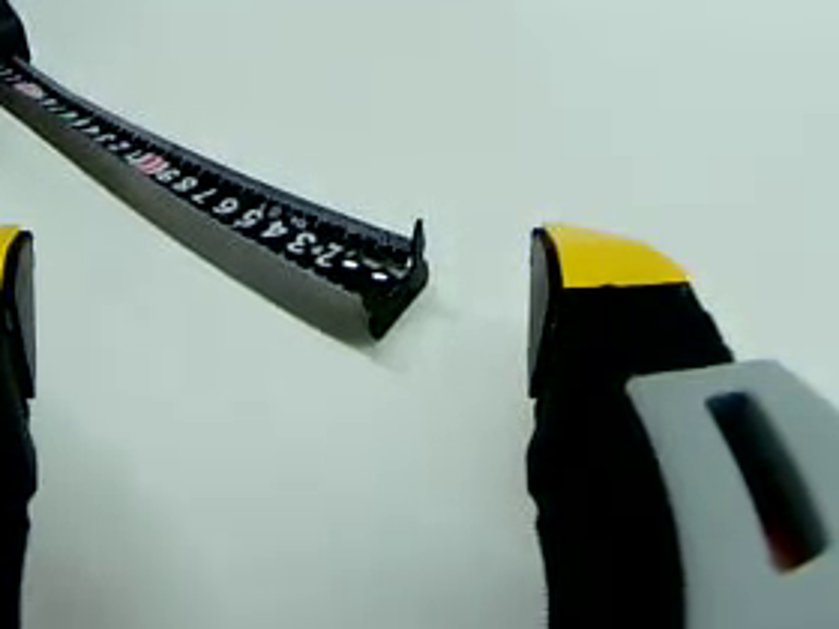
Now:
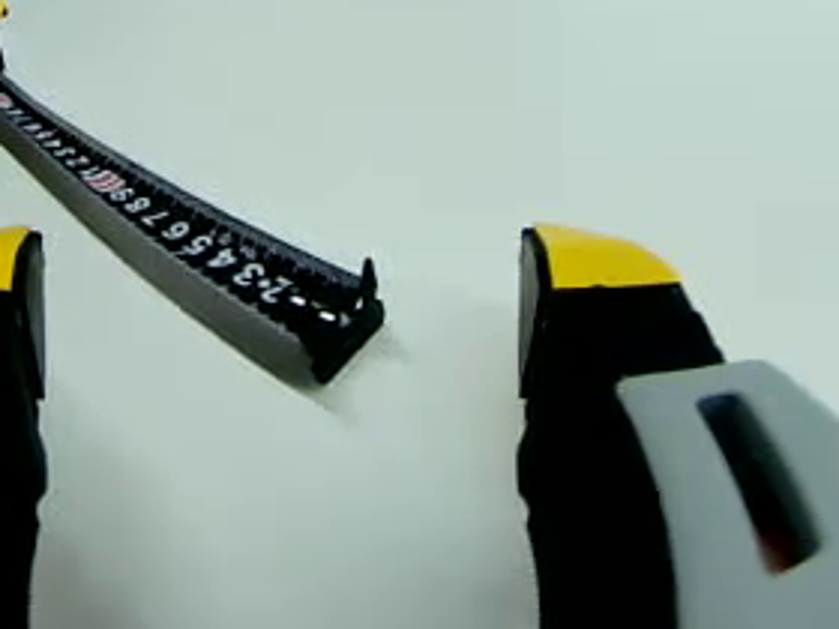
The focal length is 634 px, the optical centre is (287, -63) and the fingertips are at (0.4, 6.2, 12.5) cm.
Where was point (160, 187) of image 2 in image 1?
[206, 167]
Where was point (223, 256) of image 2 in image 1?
[274, 227]
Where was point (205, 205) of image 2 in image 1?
[253, 181]
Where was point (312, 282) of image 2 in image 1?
[363, 246]
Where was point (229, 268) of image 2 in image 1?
[281, 237]
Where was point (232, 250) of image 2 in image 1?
[282, 221]
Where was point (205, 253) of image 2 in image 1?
[257, 225]
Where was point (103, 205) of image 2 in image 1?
[150, 185]
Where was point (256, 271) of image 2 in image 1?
[308, 239]
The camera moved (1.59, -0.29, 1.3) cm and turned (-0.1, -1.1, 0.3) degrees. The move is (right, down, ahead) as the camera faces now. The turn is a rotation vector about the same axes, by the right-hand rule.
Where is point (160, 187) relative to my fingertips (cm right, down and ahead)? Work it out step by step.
In image 1: (206, 167)
Lens distortion: significant, but it mostly cancels in the depth
Corrected for the turn = (206, 167) rotated by (0.1, 1.1, -0.3) degrees = (220, 166)
Disparity in x = 220 − 160 = 60 px
Pixels from centre = 220 − 287 = -67 px
Depth = (focal length × move right − pixels from centre × move ahead) / disparity = (634 × 1.59 − (-67) × 1.3) / 60 = (1008.06 − (-87.1)) / 60 = 1095.16 / 60 = 18.3 cm
Right of the camera ≈ -3.9 cm
Down from the camera ≈ 7.7 cm
From the fingertips = (right, down, depth) − fingertips = (-3.9, 7.7, 18.3) − (0.4, 6.2, 12.5) = (-4.3, 1.5, 5.8) cm
Would closing now pinch that exact spot? no
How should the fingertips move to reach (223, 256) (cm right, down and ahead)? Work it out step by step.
In image 1: (274, 227)
Lens distortion: too large to triangulate
Estimated depth ≈ 14.6 cm
Right of the camera ≈ -1.6 cm
Down from the camera ≈ 8.1 cm
From the fingertips = (right, down, depth) − fingertips = (-1.6, 8.1, 14.6) − (0.4, 6.2, 12.5) = (-2.0, 1.9, 2.1) cm
Would closing now pinch that exact spot? no
